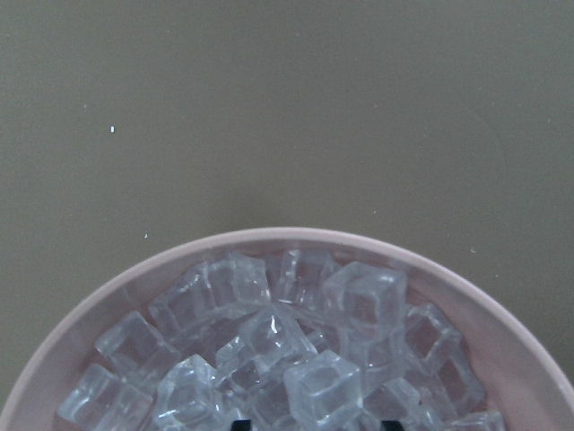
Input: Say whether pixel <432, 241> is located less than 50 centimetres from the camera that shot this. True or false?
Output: True.
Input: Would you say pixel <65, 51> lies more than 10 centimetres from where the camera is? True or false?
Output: True.
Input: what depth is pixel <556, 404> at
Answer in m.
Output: 0.131 metres.
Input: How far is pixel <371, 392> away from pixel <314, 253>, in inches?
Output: 2.4 inches.
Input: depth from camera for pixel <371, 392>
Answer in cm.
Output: 16.3 centimetres.
